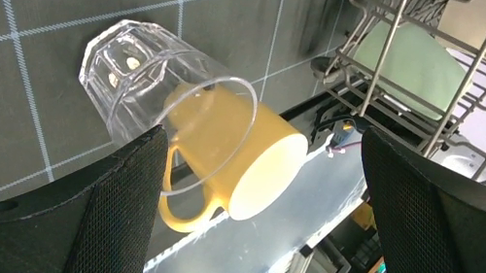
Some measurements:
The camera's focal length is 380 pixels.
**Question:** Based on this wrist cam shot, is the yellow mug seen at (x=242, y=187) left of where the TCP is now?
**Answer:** yep

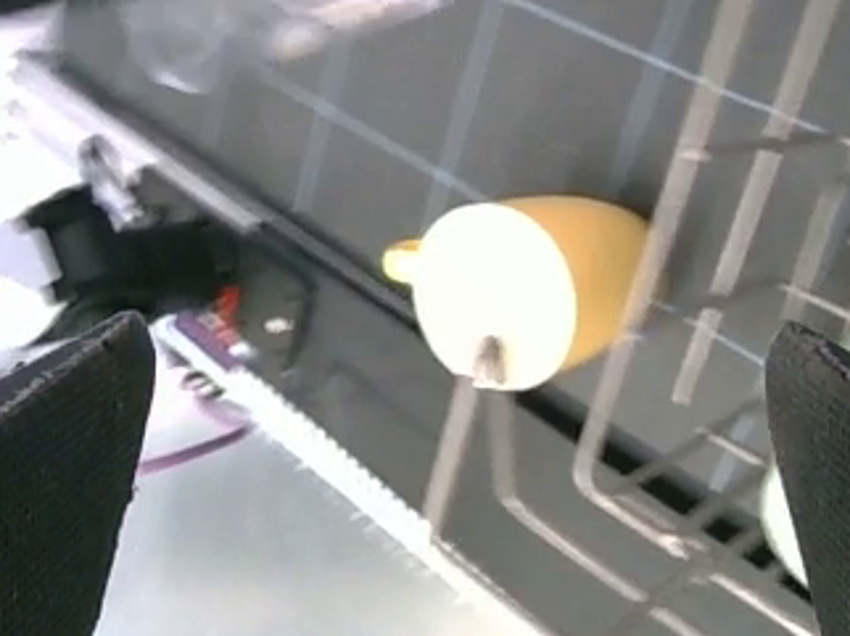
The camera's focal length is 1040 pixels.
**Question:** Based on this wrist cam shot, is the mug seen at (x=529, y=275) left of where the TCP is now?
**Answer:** nope

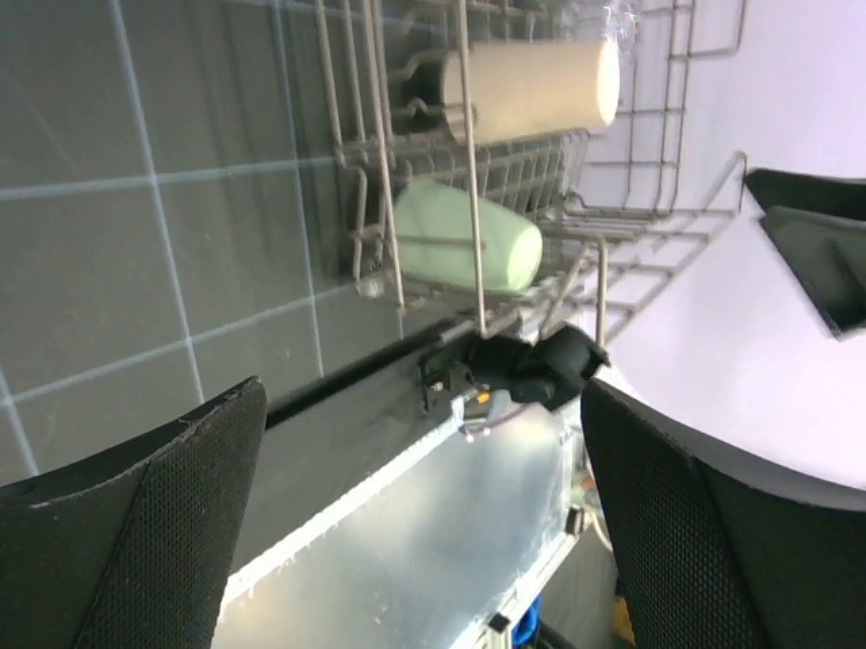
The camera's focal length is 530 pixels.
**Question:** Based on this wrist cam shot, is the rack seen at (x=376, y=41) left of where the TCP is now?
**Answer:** yep

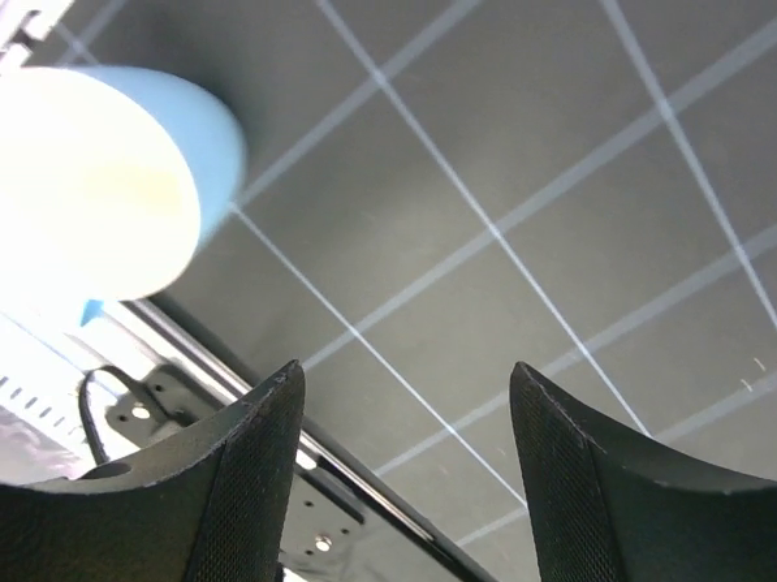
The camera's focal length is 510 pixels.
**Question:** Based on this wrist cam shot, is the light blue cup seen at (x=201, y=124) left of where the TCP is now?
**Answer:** yep

